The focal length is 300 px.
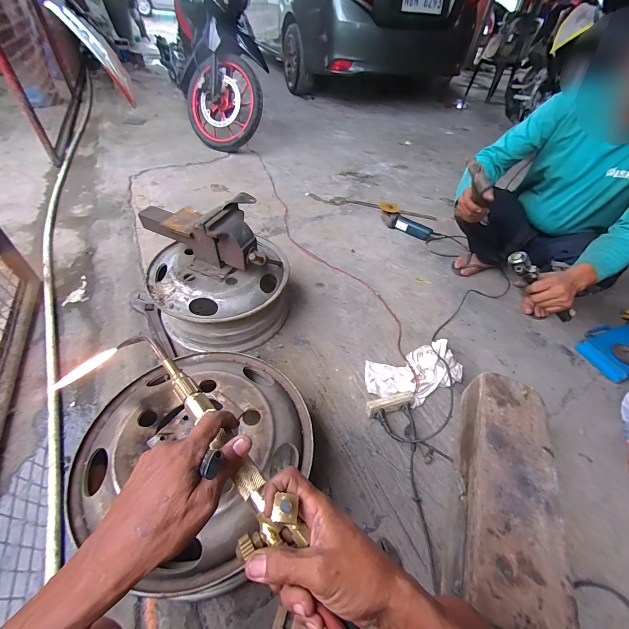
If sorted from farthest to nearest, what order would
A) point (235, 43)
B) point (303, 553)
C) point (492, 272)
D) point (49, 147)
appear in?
point (235, 43)
point (49, 147)
point (492, 272)
point (303, 553)

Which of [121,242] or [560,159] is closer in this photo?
[560,159]

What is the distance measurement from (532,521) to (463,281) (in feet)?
3.062

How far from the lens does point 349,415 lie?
834 mm

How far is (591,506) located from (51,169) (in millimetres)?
2791

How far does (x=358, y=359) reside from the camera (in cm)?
96.8

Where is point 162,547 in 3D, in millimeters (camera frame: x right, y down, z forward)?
(-120, 185, 234)

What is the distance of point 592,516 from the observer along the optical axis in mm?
698

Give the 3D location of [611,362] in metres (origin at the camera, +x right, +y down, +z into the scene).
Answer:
(0.960, 0.155, 0.956)

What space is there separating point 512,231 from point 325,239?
77.1cm

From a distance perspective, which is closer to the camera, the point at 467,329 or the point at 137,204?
the point at 467,329

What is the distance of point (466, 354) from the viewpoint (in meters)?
1.002

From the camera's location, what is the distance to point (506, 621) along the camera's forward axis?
457mm

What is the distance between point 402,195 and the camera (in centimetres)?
185.1

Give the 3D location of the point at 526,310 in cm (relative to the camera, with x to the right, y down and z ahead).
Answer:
(83.4, -1.5, 116.3)

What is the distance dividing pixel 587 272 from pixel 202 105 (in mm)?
2467

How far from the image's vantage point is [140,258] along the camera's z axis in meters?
1.295

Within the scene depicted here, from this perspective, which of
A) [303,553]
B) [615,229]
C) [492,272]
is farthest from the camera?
[492,272]

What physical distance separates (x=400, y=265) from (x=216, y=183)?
1256 millimetres

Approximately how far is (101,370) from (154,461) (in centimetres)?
73.0

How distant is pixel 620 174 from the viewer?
843mm

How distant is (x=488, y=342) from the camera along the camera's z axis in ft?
3.461

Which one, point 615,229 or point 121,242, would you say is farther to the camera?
point 121,242
